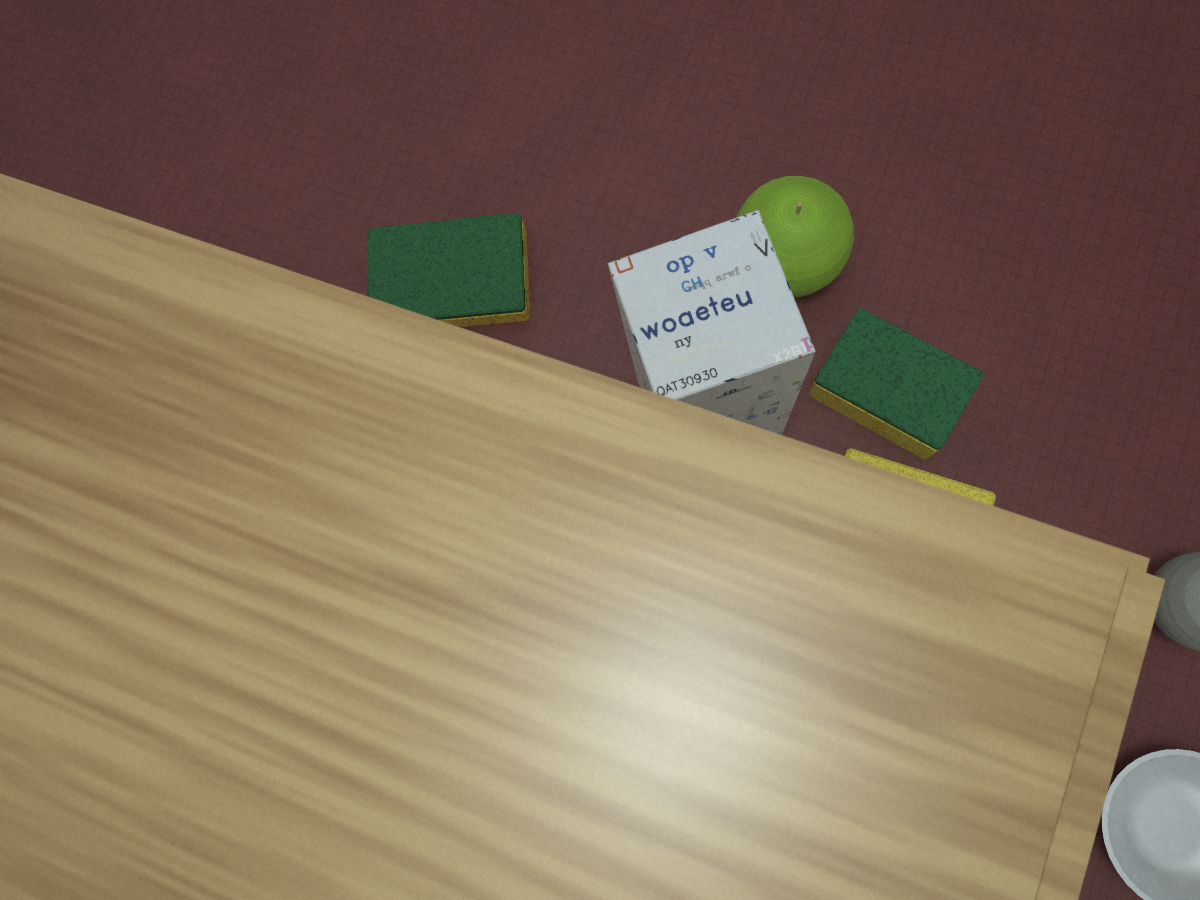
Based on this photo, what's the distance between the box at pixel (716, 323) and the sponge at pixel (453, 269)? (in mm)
271 mm

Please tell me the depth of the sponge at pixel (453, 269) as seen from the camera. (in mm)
613 mm

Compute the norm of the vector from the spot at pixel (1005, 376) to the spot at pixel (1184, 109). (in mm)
226 mm

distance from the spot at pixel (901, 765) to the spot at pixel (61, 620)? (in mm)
205 mm

